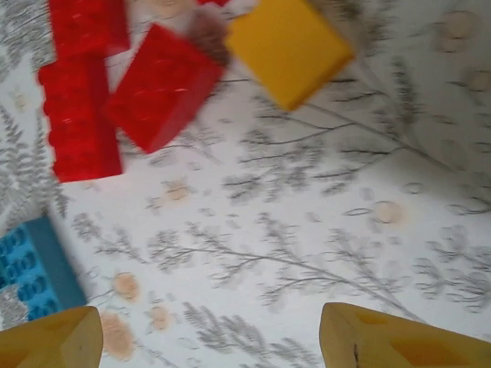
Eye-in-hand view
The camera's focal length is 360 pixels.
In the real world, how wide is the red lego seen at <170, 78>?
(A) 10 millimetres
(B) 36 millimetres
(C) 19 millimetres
B
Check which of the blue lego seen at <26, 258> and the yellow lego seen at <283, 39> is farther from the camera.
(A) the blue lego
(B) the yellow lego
A
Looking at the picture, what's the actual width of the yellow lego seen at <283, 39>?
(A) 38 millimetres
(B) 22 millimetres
A
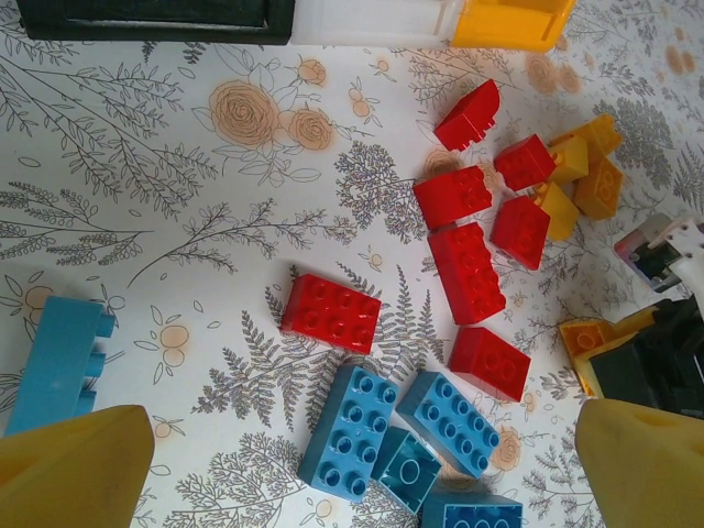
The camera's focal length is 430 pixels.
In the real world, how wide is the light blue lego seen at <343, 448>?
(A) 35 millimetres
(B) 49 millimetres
A
